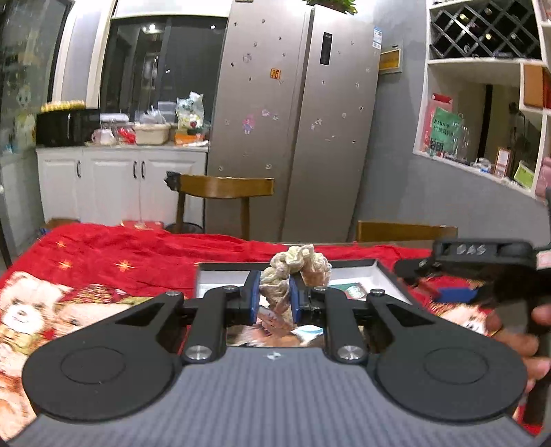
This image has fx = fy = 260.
### When you look at this picture and think about how far things are from the camera, which would you say is nearer, pixel x=264, y=146 or pixel x=197, y=14?
It's pixel x=264, y=146.

### Tell me the distance between the camera and pixel x=60, y=222.
Somewhere near 145 cm.

### Please tell me the depth of pixel x=132, y=65 as seen from the camera.
It's 165 cm away.

### At what distance from the camera does pixel x=274, y=141 appear?
135 cm, roughly.

